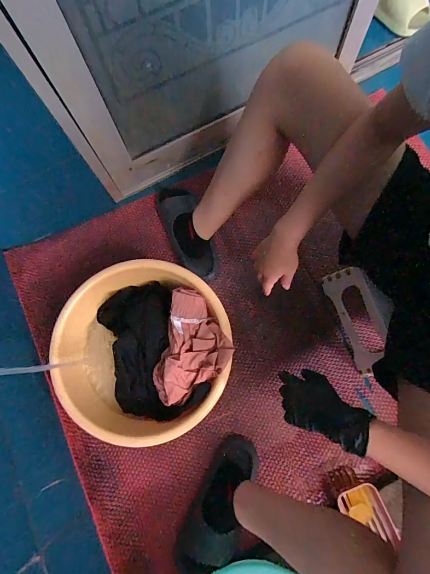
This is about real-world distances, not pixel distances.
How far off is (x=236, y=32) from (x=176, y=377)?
686 millimetres

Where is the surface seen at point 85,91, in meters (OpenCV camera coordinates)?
(-0.238, -0.358, 0.566)

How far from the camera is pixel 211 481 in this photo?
0.67m

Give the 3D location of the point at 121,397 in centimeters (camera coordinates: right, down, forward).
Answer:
(-20.3, 23.8, 66.9)

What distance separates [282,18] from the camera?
2.095 ft

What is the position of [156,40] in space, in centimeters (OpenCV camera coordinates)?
(-10.5, -43.7, 55.0)

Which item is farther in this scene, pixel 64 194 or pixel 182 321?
pixel 64 194

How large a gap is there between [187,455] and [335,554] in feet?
1.15

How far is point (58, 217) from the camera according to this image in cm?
78.7

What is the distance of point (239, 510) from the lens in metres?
0.54

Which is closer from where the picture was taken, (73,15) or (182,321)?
(73,15)

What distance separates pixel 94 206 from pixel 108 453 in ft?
1.95

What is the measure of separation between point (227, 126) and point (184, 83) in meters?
0.18

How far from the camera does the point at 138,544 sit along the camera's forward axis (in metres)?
0.62

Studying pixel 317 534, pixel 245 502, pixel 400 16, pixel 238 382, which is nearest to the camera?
pixel 317 534

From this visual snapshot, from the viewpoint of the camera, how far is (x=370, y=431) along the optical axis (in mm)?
384

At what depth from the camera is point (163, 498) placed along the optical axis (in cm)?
66.0

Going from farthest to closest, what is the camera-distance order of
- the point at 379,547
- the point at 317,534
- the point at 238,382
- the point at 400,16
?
the point at 400,16 > the point at 238,382 > the point at 317,534 > the point at 379,547

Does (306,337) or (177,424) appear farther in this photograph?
(306,337)

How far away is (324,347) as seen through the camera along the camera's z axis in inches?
29.53

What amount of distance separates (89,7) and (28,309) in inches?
24.69

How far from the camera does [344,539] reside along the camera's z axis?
1.430 feet

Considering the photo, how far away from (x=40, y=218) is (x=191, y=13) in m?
0.55
